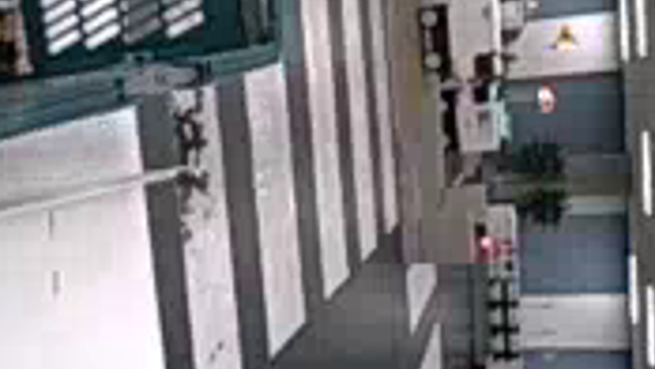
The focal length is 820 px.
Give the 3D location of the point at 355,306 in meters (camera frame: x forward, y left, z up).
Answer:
(4.881, -0.153, -0.729)

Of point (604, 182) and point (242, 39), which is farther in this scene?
point (604, 182)

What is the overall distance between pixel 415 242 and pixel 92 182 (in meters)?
6.292

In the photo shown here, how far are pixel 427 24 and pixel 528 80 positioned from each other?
4.713 meters

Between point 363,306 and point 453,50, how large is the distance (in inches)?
121.01

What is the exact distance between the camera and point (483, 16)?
726.7 cm

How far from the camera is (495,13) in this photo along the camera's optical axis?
7413 millimetres

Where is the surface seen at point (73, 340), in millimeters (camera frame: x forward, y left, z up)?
(522, 168, -103)

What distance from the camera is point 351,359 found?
473.3cm

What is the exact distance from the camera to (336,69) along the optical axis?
15.377 ft

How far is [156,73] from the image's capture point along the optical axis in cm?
31.7

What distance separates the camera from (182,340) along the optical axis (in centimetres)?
246.7

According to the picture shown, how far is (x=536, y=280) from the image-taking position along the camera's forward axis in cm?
1206.9

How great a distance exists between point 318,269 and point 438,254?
2.781m

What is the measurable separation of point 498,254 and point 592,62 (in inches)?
115.95

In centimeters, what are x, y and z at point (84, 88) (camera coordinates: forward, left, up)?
(24.9, 7.6, 3.0)

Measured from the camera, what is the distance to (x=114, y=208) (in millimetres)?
581

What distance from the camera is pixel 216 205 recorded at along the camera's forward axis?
2785 mm

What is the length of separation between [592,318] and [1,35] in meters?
12.199
